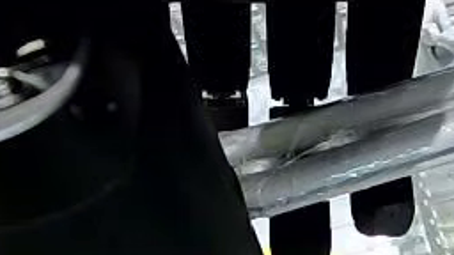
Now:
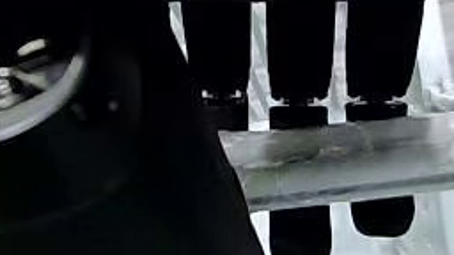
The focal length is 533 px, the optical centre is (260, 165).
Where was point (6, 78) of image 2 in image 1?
on the gripper
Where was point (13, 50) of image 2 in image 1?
on the gripper
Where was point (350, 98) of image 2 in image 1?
on the gripper
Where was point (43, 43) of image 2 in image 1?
on the gripper
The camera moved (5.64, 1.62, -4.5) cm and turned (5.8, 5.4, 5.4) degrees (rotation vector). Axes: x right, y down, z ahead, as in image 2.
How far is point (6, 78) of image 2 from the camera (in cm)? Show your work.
Match in image 1: it moves with the camera, so can't triangulate
Estimated depth ≈ 6.1 cm
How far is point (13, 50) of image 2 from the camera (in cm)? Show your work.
Match in image 1: it moves with the camera, so can't triangulate
Estimated depth ≈ 6.1 cm
